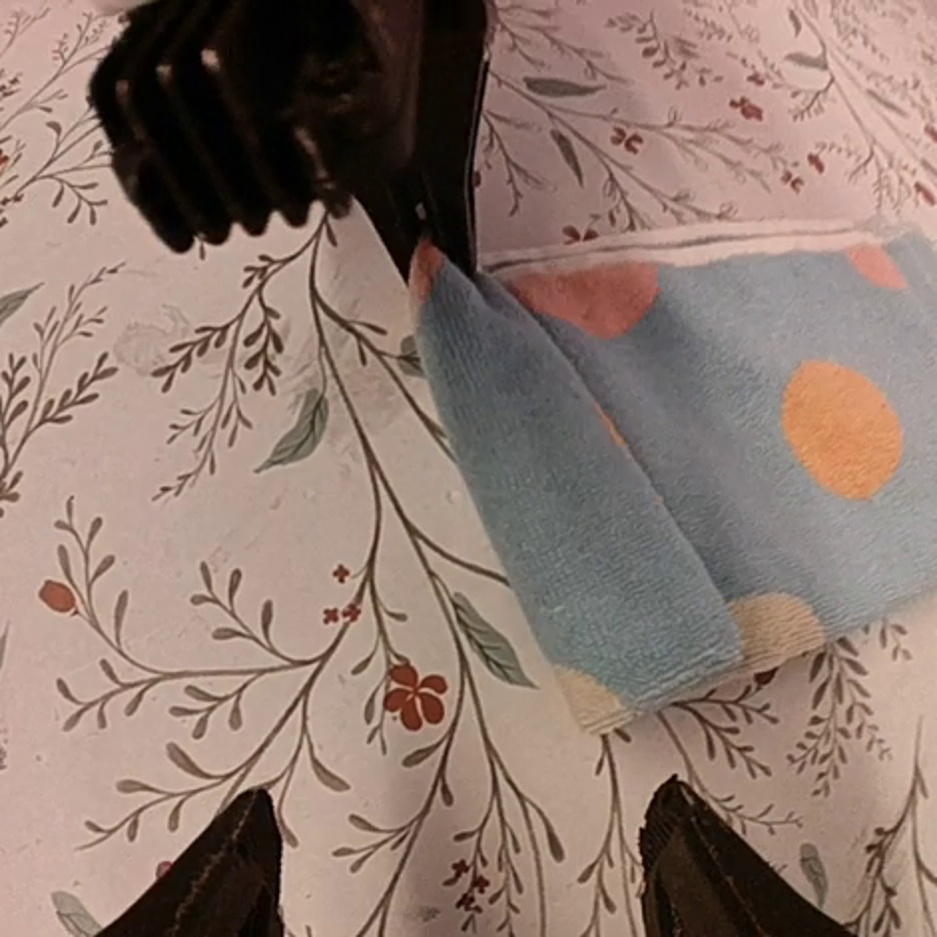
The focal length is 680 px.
### So if I just push forward from here, do I pass within 3.7 cm of the blue towel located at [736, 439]? Write 1 for yes and 0 for no.
0

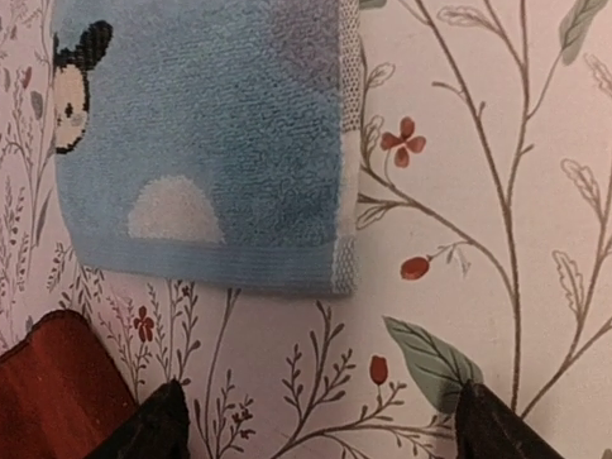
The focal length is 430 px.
### So if I just push forward from here, do I pass within 4 cm of the blue towel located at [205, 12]? Write 1 for yes and 0 for no.
0

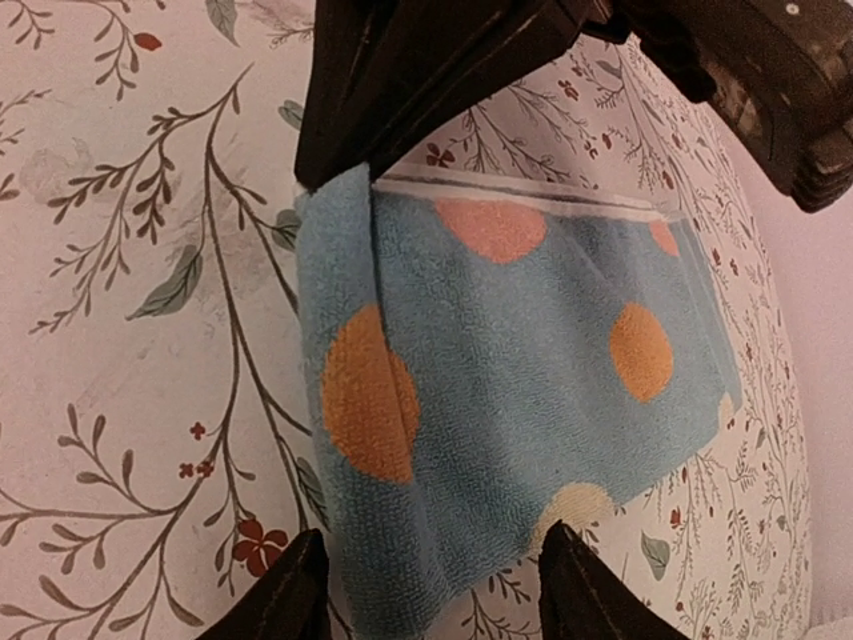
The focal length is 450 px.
### So if I just push forward from here, do I pass within 2 cm of the blue towel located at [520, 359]? Write 1 for yes and 0 for no.
0

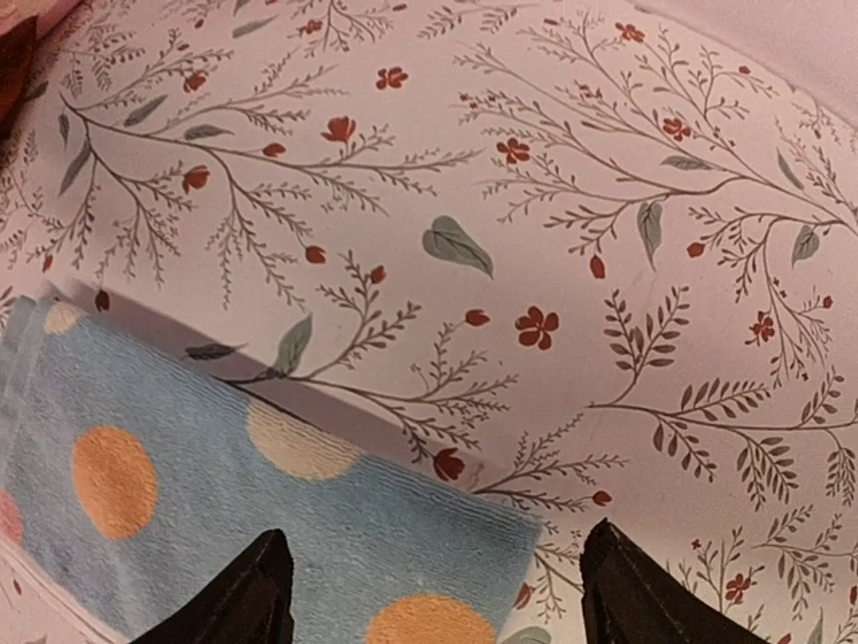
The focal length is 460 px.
### So if I just push forward from here, do I pass within 5 cm of the blue towel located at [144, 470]? Write 1 for yes and 0 for no.
0

